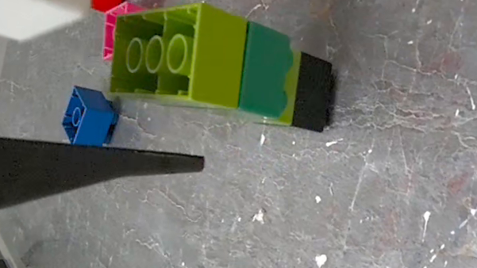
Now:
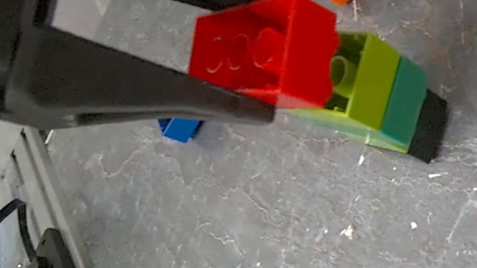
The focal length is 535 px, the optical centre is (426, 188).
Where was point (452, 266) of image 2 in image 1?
[358, 236]
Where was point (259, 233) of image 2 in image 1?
[179, 232]
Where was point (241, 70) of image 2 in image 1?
moved
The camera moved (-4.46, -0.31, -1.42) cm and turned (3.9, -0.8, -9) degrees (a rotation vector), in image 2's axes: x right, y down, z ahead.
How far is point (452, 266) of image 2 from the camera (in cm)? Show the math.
Match in image 1: (358, 236)
Lens distortion: small
With the camera's turn undone = (358, 236) rotated by (-3.9, 0.8, 9) degrees = (355, 262)
Parallax in x = 355 - 452 = -97 px
Pixels from centre = 355 - 426 = -71 px
Depth = (focal length × move right - pixels from centre × move ahead) / parallax = (535 × (-4.46) - (-71) × (-1.42)) / (-97) = (-2386.1 - 100.82) / (-97) = -2486.92 / (-97) = 25.6 cm
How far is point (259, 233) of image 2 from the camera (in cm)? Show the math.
Match in image 1: (179, 232)
Lens distortion: small
With the camera's turn undone = (179, 232) rotated by (-3.9, 0.8, 9) degrees = (180, 230)
Parallax in x = 180 - 259 = -79 px
Pixels from centre = 180 - 426 = -246 px
Depth = (focal length × move right - pixels from centre × move ahead) / parallax = (535 × (-4.46) - (-246) × (-1.42)) / (-79) = (-2386.1 - 349.32) / (-79) = -2735.42 / (-79) = 34.6 cm
